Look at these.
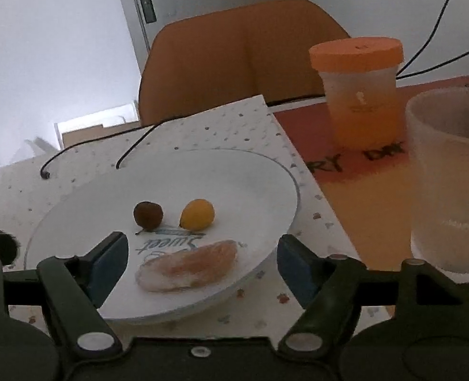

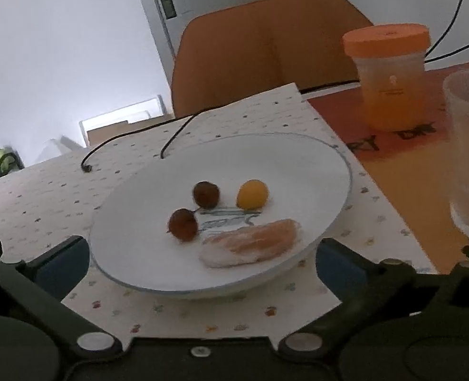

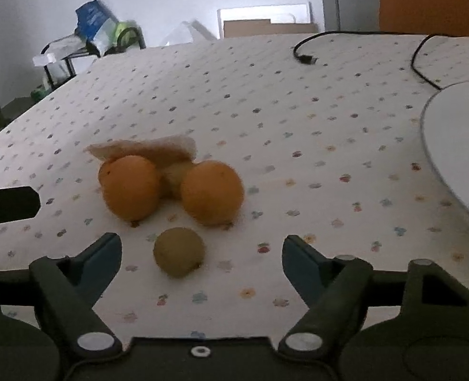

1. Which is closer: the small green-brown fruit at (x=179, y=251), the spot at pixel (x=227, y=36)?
The small green-brown fruit at (x=179, y=251)
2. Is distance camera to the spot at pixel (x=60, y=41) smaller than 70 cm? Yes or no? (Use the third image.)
No
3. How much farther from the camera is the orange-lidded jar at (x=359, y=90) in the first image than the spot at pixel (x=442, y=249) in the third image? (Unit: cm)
14.7 cm
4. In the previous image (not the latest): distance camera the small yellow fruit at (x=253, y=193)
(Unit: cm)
28.7 cm
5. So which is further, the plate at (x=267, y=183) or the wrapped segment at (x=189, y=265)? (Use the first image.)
The plate
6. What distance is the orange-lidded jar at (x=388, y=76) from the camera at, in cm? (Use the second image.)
33.0 cm
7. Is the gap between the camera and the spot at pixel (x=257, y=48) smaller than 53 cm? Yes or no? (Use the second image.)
No
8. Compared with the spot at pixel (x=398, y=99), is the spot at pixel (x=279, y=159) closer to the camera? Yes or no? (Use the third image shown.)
Yes
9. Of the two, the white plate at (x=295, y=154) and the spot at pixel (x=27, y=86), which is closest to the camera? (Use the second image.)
The white plate at (x=295, y=154)
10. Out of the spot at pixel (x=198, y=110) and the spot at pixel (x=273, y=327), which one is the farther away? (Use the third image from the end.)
The spot at pixel (x=198, y=110)
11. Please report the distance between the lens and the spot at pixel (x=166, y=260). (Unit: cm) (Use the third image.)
18.3 cm
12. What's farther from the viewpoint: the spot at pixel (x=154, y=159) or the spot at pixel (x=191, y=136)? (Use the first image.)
The spot at pixel (x=191, y=136)
